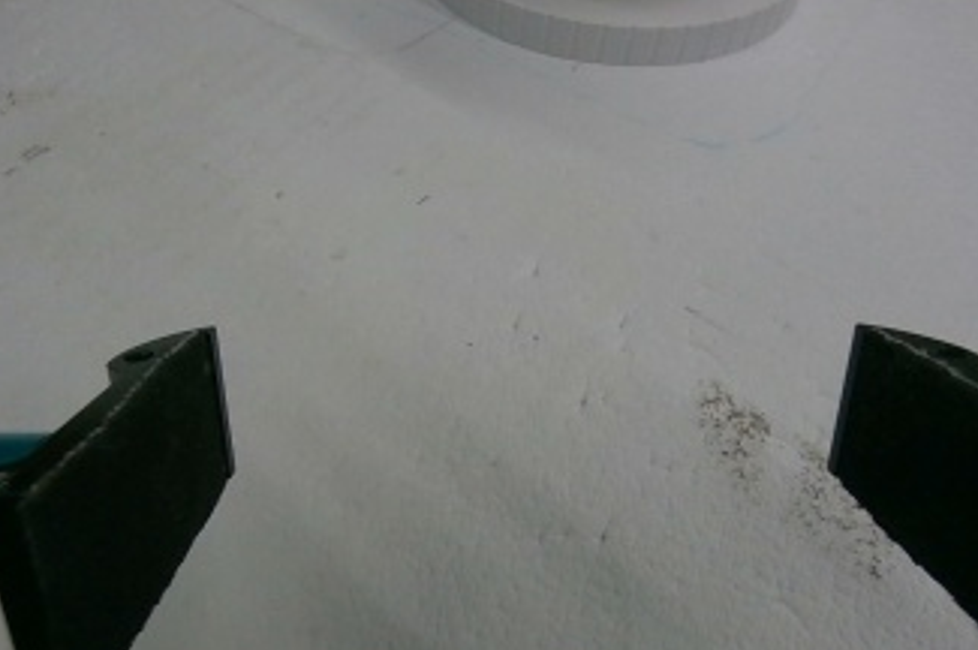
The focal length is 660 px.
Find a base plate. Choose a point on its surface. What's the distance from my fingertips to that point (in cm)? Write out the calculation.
Where the fingertips would meet: at (511, 365), depth ≈ 11.2 cm
Base plate: at (621, 16), depth ≈ 23.7 cm
Forward = object depth - fingertip depth = 23.7 - 11.2 = 12.5 cm
Right of the fingertips ≈ 5.0 cm
Down from the fingertips ≈ -12.0 cm
Total distance = √(forward² + right² + down²) = √(12.5² + 5.0² + (-12.0)²) = 18.0 cm
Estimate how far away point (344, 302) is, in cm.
17.7
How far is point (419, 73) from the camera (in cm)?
23.6
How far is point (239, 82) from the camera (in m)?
0.231
